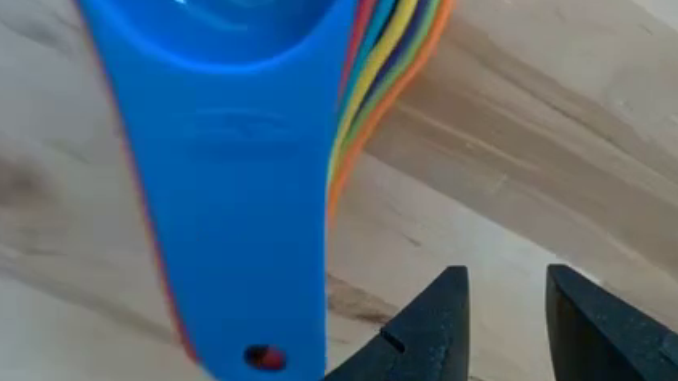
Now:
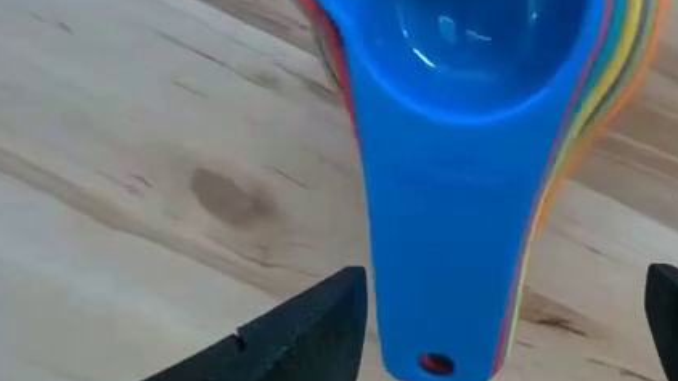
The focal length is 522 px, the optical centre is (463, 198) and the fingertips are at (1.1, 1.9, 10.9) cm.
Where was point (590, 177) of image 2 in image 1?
[409, 165]
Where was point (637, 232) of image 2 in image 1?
[461, 225]
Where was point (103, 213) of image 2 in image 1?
out of view
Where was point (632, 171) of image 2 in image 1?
[453, 161]
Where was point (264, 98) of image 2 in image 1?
[40, 57]
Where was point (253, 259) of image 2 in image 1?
[15, 246]
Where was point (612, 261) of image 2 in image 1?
[434, 254]
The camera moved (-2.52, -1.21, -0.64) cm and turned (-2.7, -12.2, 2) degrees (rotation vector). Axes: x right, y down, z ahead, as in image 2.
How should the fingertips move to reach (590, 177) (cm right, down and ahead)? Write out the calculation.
Same point in image 1: (409, 165)
Lens distortion: small
Corrected for the turn = (409, 165) rotated by (2.7, 12.2, -2) degrees = (519, 140)
Parallax in x = 519 - 590 = -71 px
Pixels from centre = 519 - 463 = 56 px
Depth = (focal length * move right - pixels from centre * move ahead) / parallax = (522 * (-2.52) - 56 * (-0.64)) / (-71) = (-1315.44 - (-35.84)) / (-71) = -1279.6 / (-71) = 18.0 cm
Right of the camera = (x - centre x) * depth / focal length = (590 - 463) * 18.0 / 522 = 4.4 cm
Down from the camera = (y - centre y) * depth / focal length = (177 - 198) * 18.0 / 522 = -0.7 cm
Offset = (right, down, depth) - fingertips = (4.4, -0.7, 18.0) - (1.1, 1.9, 10.9) = (3.3, -2.6, 7.1) cm
Between the fingers? no
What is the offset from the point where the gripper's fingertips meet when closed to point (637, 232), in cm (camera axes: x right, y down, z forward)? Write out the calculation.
Same point in image 1: (461, 225)
Lens distortion: small
Corrected for the turn = (461, 225) rotated by (2.7, 12.2, -2) degrees = (574, 199)
Parallax in x = 574 - 637 = -63 px
Pixels from centre = 574 - 463 = 111 px
Depth = (focal length * move right - pixels from centre * move ahead) / parallax = (522 * (-2.52) - 111 * (-0.64)) / (-63) = (-1315.44 - (-71.04)) / (-63) = -1244.4 / (-63) = 19.8 cm
Right of the camera = (x - centre x) * depth / focal length = (637 - 463) * 19.8 / 522 = 6.6 cm
Down from the camera = (y - centre y) * depth / focal length = (232 - 198) * 19.8 / 522 = 1.3 cm
Offset = (right, down, depth) - fingertips = (6.6, 1.3, 19.8) - (1.1, 1.9, 10.9) = (5.5, -0.6, 8.9) cm
Between the fingers? no
